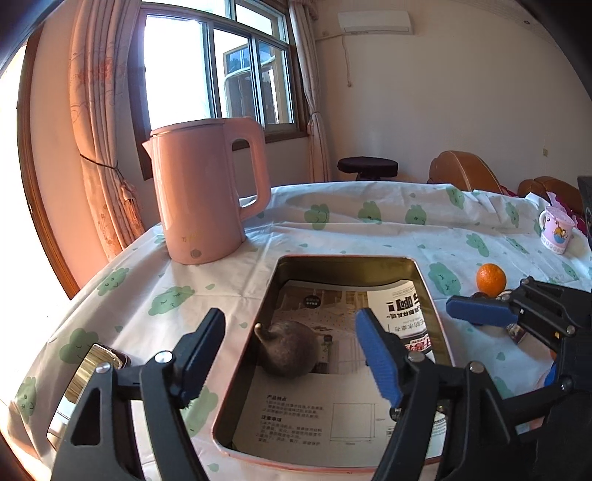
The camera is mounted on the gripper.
the surface at <350, 370> depth estimate:
17 cm
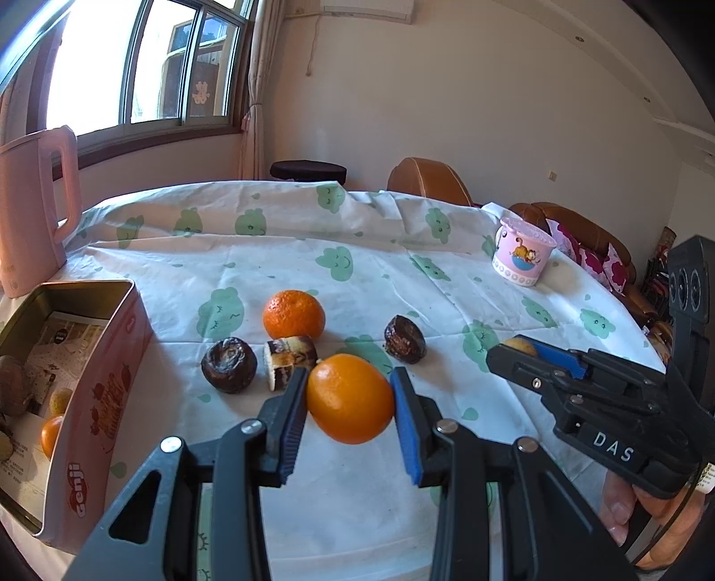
the surface at <219, 96> depth estimate:
148 cm
